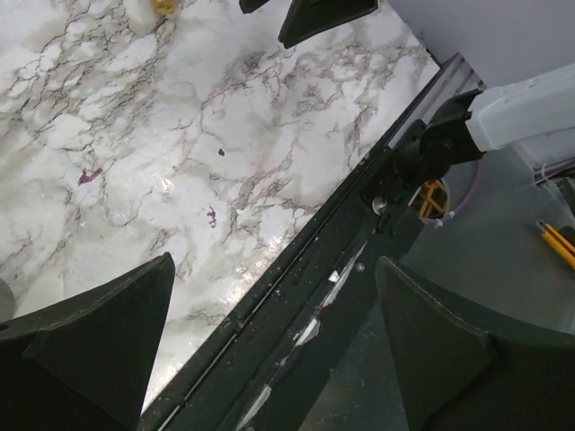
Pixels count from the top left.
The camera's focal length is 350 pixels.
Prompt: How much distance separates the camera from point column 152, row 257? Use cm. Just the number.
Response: 37.4

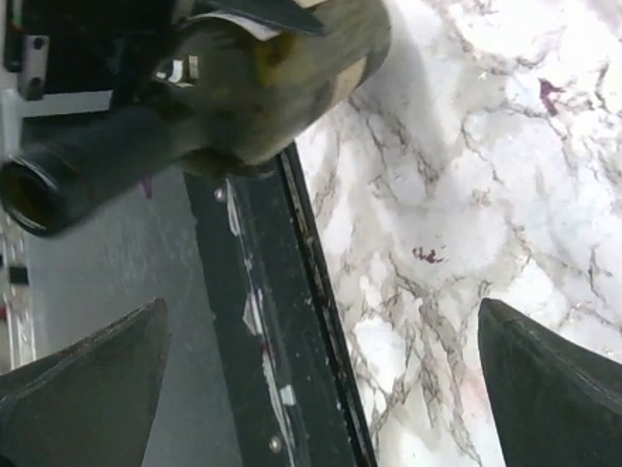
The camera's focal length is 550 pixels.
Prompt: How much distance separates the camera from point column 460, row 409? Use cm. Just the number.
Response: 36.4

